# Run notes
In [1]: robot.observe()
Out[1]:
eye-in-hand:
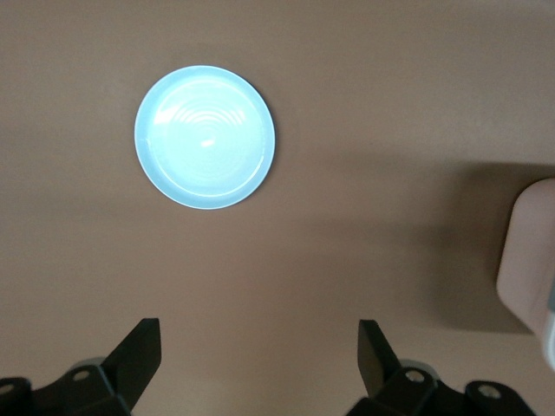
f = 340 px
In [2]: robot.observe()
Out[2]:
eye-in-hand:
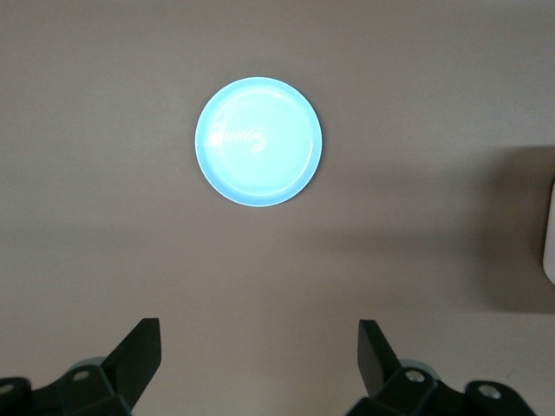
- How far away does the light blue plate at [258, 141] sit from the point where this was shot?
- 50 centimeters.
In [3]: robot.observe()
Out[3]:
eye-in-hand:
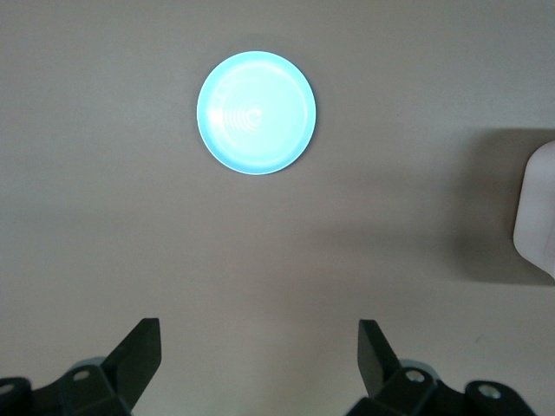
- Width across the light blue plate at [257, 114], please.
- 19 centimeters.
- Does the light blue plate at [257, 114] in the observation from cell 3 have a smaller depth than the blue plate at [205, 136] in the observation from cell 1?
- Nope.
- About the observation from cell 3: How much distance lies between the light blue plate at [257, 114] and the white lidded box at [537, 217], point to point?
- 45 centimeters.
